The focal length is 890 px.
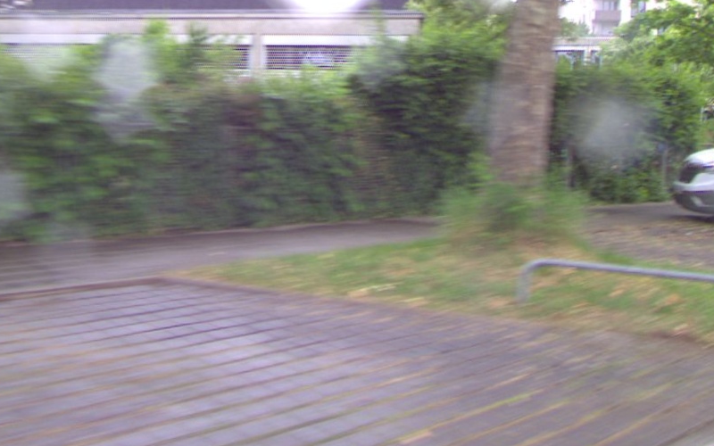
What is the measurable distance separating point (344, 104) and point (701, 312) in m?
6.66

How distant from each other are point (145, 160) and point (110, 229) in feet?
3.03

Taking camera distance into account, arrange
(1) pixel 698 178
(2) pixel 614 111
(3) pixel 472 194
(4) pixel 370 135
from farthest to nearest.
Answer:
(2) pixel 614 111 > (1) pixel 698 178 > (4) pixel 370 135 > (3) pixel 472 194

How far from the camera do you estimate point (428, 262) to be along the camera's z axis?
882cm

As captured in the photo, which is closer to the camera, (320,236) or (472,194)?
(472,194)

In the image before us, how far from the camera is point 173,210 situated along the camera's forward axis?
10.7 meters

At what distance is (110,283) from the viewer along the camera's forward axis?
7209 mm

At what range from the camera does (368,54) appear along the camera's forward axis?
552 inches

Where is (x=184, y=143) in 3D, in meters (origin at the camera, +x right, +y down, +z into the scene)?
(-2.13, -0.95, 10.75)

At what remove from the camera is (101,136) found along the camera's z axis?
31.9 feet

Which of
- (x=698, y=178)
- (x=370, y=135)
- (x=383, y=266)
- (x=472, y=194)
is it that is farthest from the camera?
(x=698, y=178)

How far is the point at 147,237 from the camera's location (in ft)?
32.6

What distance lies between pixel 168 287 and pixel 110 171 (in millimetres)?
2624

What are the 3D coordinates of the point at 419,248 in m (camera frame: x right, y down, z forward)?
(0.61, 0.24, 9.25)

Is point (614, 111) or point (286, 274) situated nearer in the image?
point (286, 274)

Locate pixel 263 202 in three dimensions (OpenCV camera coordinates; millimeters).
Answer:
(-1219, -240, 11455)

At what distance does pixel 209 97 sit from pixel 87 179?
224 centimetres

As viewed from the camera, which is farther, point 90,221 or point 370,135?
point 370,135

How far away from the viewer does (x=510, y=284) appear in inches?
319

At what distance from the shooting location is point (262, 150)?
11.5 metres

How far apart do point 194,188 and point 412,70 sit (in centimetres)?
458

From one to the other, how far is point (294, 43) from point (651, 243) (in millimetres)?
13346

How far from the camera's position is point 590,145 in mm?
18324
